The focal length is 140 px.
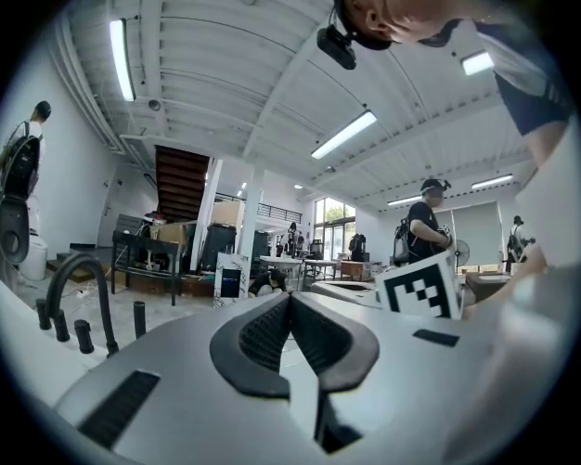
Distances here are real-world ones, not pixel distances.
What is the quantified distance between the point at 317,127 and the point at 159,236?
10.103 feet

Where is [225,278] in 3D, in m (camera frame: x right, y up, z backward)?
(-0.939, -0.675, -1.868)

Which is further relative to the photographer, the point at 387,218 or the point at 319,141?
the point at 387,218

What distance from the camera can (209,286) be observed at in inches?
82.12

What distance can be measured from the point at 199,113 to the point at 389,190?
4831mm

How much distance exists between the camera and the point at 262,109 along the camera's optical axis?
1606mm

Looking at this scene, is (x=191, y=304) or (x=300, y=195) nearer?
(x=191, y=304)

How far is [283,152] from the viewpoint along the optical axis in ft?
8.50

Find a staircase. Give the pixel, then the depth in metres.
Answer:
(179, 184), 2.749 metres

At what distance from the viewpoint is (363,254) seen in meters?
4.70

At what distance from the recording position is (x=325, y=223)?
18.360 ft

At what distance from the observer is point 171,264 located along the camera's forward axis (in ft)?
6.43

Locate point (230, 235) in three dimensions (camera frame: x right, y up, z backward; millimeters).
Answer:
(-1159, -59, -2594)

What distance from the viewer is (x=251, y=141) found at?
2.07 meters

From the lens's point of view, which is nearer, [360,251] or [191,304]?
[191,304]

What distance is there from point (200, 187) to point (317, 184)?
9.660ft

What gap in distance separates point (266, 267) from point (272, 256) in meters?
0.26

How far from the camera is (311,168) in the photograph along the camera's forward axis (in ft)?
10.08
